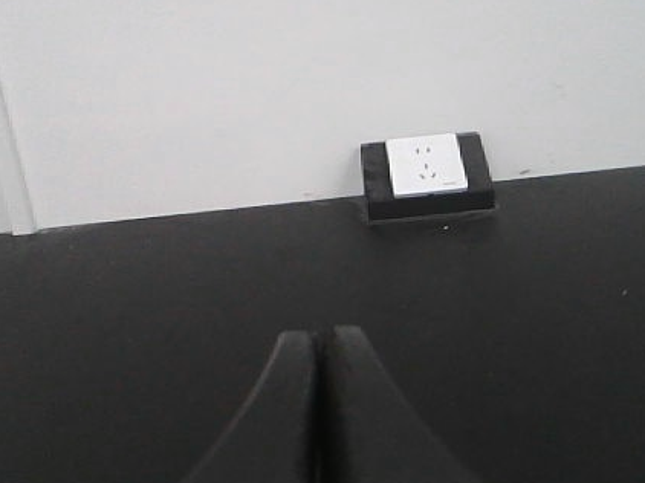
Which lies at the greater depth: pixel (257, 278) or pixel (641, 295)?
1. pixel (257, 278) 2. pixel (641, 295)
1. pixel (257, 278)
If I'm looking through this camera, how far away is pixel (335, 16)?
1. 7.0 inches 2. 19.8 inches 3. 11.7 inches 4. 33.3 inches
4. 33.3 inches
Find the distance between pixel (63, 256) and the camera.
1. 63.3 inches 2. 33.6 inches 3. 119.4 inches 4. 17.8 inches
2. 33.6 inches
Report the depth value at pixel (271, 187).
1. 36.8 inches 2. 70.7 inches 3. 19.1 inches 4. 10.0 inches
1. 36.8 inches
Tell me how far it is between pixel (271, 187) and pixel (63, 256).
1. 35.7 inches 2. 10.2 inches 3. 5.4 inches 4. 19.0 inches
2. 10.2 inches
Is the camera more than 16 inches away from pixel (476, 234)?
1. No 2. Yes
2. Yes
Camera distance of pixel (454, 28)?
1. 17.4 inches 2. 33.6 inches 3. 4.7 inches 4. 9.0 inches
2. 33.6 inches
